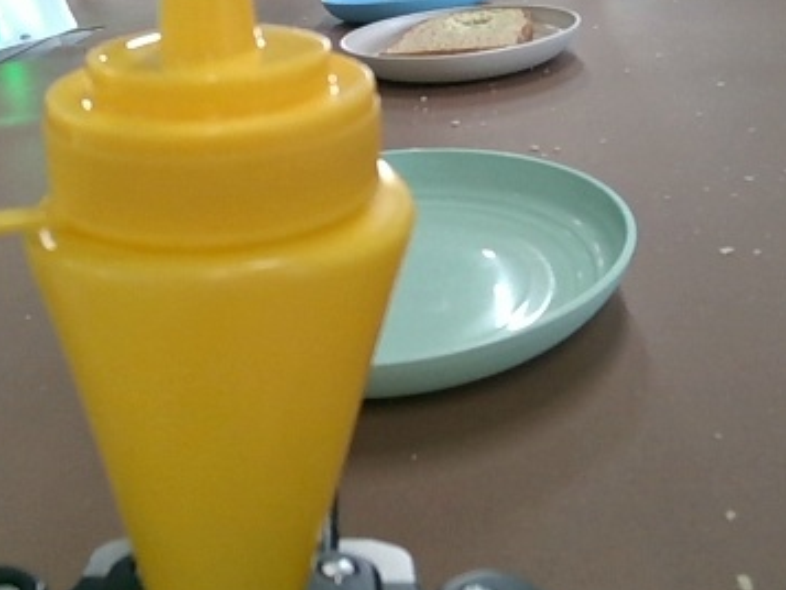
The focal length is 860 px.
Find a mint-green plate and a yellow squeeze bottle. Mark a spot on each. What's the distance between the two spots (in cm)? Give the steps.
Mint-green plate: at (520, 245), depth ≈ 36.6 cm
Yellow squeeze bottle: at (216, 249), depth ≈ 8.6 cm
Offset in the image plane ≈ 9.5 cm
Depth offset = 36.6 - 8.6 = 28.0 cm
Straight-line distance = sqrt(offset in the image plane^2 + depth offset^2) = sqrt(9.5^2 + 28.0^2) = 29.6 cm
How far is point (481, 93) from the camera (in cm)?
61.8
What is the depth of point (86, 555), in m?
0.236
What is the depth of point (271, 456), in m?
0.097
